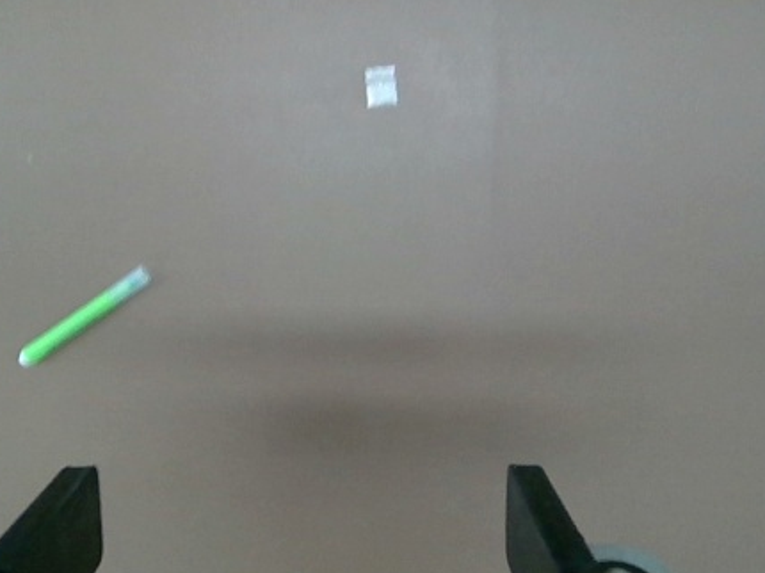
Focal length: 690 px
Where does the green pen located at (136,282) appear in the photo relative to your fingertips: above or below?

In the photo, the green pen located at (136,282) is above the fingertips.

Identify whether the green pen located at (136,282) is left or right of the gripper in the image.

Should be left.

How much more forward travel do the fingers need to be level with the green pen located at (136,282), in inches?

16.3 in in the pointing direction.

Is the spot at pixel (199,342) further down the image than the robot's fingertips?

No.

